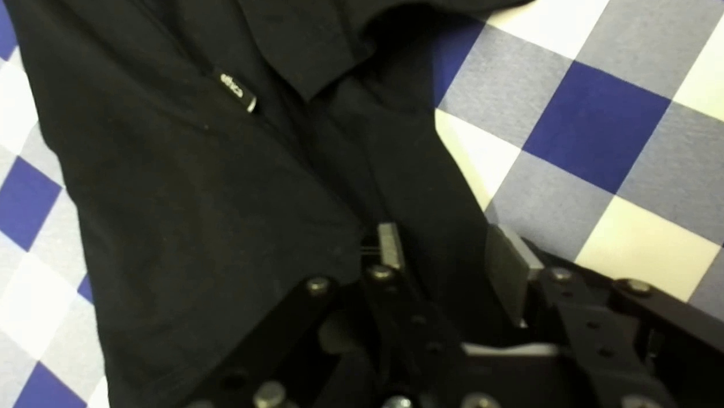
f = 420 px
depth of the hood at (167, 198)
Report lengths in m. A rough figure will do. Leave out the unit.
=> 0.21
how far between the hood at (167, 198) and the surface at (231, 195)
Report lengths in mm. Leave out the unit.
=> 38
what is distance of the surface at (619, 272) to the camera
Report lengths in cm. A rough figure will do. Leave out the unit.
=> 16
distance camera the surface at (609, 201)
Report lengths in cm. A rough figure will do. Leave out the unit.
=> 17
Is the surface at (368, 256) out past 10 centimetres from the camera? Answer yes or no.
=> Yes.
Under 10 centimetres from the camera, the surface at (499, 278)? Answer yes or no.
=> No.
